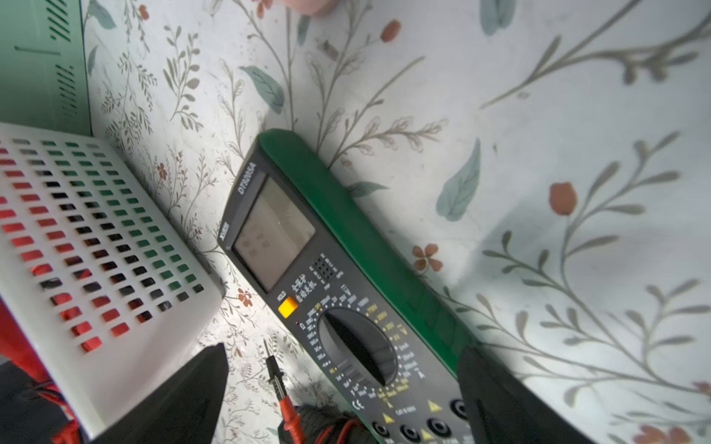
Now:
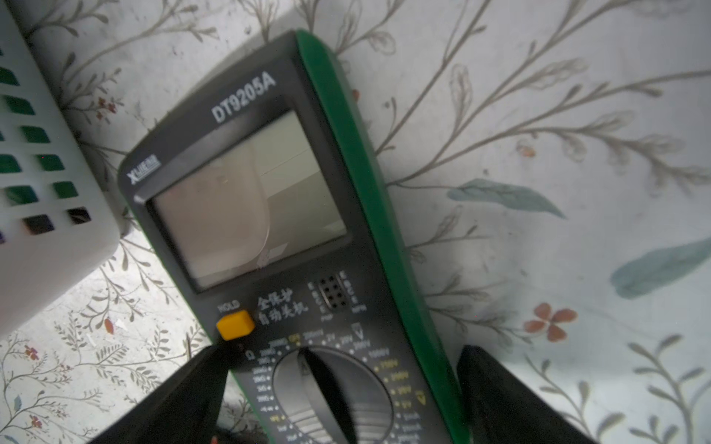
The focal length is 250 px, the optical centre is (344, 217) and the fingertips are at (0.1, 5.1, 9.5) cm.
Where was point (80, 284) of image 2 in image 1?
[218, 330]
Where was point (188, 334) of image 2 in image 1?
[269, 343]
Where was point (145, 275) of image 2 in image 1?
[240, 314]
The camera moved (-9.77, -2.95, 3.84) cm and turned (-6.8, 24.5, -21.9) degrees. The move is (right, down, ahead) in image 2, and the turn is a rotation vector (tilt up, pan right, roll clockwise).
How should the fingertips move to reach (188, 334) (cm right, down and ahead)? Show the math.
In image 1: (269, 343)
Lens distortion: small
With the camera's turn undone = (269, 343) rotated by (6.8, -24.5, 21.9) degrees = (83, 271)
Shift in x = 83 - 188 = -105 px
Pixels from centre = 83 - 344 = -261 px
Depth = (focal length * move right - pixels from centre * move ahead) / shift = (250 * (-9.77) - (-261) * 3.84) / (-105) = (-2442.5 - (-1002.24)) / (-105) = -1440.26 / (-105) = 13.7 cm
Right of the camera ≈ -8.6 cm
Down from the camera ≈ 6.0 cm
Offset = (right, down, depth) - fingertips = (-8.6, 6.0, 13.7) - (0.1, 5.1, 9.5) = (-8.7, 0.9, 4.2) cm
Would closing now pinch that exact spot? no
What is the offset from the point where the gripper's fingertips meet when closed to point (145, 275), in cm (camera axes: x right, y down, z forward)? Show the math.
In image 1: (240, 314)
Lens distortion: small
With the camera's turn undone = (240, 314) rotated by (6.8, -24.5, 21.9) degrees = (46, 226)
Shift in x = 46 - 145 = -99 px
Pixels from centre = 46 - 344 = -298 px
Depth = (focal length * move right - pixels from centre * move ahead) / shift = (250 * (-9.77) - (-298) * 3.84) / (-99) = (-2442.5 - (-1144.32)) / (-99) = -1298.18 / (-99) = 13.1 cm
Right of the camera ≈ -10.4 cm
Down from the camera ≈ 2.8 cm
Offset = (right, down, depth) - fingertips = (-10.4, 2.8, 13.1) - (0.1, 5.1, 9.5) = (-10.5, -2.3, 3.6) cm
Would closing now pinch that exact spot? no
